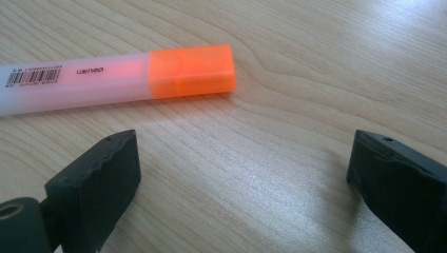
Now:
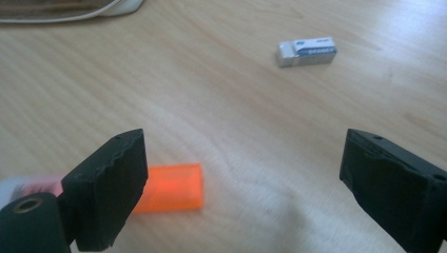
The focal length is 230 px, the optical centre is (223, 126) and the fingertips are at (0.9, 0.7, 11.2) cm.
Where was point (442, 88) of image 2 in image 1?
out of view
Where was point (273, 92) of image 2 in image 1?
out of view
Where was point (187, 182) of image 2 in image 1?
[217, 61]
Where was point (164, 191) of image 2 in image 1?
[192, 70]
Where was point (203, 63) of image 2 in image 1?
out of view
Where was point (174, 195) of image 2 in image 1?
[204, 72]
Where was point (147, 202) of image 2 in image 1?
[171, 83]
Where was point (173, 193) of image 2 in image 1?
[202, 70]
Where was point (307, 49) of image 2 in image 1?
out of view
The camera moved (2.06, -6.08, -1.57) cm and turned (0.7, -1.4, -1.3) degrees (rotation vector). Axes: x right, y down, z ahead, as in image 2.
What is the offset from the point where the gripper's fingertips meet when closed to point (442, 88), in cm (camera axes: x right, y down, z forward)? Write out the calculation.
Same point in image 1: out of view, so can't triangulate
Depth ≈ 17.0 cm
Right of the camera = (x − centre x) × depth / focal length = (442 − 223) × 17.0 / 230 = 16.2 cm
Down from the camera = (y − centre y) × depth / focal length = (88 − 126) × 17.0 / 230 = -2.8 cm
From the fingertips = (right, down, depth) − fingertips = (16.2, -2.8, 17.0) − (0.9, 0.7, 11.2) = (15.3, -3.5, 5.8) cm
If I closed now, would that point be between the fingertips? no
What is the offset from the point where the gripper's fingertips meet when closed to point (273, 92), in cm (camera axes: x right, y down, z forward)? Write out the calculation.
Same point in image 1: out of view, so can't triangulate
Depth ≈ 17.1 cm
Right of the camera = (x − centre x) × depth / focal length = (273 − 223) × 17.1 / 230 = 3.7 cm
Down from the camera = (y − centre y) × depth / focal length = (92 − 126) × 17.1 / 230 = -2.5 cm
From the fingertips = (right, down, depth) − fingertips = (3.7, -2.5, 17.1) − (0.9, 0.7, 11.2) = (2.8, -3.2, 5.9) cm
If I closed now, would that point be between the fingertips? no
